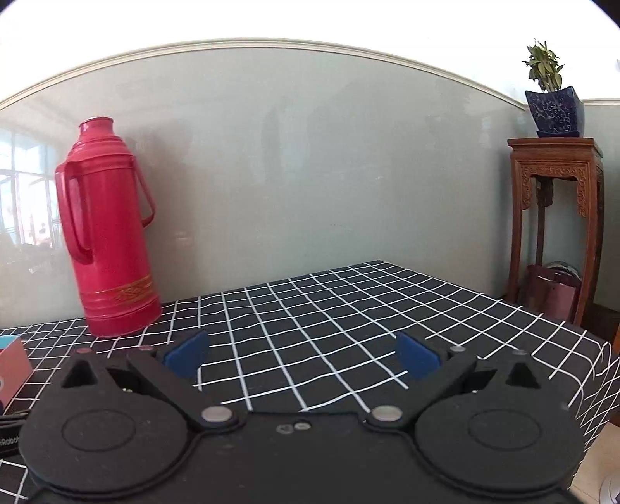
| the thermos observed depth | 36.4 cm |
